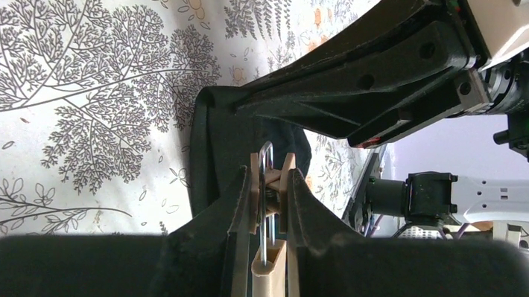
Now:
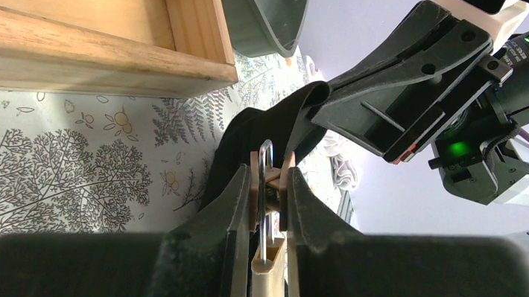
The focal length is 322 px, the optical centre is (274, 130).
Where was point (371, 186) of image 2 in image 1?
hidden
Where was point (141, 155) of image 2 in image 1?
[212, 45]
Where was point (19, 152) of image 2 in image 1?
[100, 26]
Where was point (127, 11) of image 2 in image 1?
out of view
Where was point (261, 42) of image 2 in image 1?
out of view
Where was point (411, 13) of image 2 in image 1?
moved
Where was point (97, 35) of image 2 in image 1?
out of view
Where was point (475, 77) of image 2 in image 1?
moved
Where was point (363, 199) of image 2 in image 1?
hidden
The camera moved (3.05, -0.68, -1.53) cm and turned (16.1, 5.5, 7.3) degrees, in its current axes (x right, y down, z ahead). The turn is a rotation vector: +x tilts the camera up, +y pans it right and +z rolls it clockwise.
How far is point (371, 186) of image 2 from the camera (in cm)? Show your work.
Match in image 1: hidden, so can't triangulate
Depth by eye ≈ 82.3 cm
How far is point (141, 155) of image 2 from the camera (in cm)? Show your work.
Match in image 1: (212, 45)
Lens distortion: small
Without the rotation = (212, 45) rotated by (-16.1, -5.5, -7.3) degrees = (177, 147)
Shift in x = 177 - 141 = 36 px
Pixels from centre = 177 - 274 = -97 px
Depth = (focal length × move right - pixels from centre × move ahead) / shift = (322 × 3.05 - (-97) × (-1.53)) / 36 = (982.1 - 148.41) / 36 = 833.69 / 36 = 23.2 cm
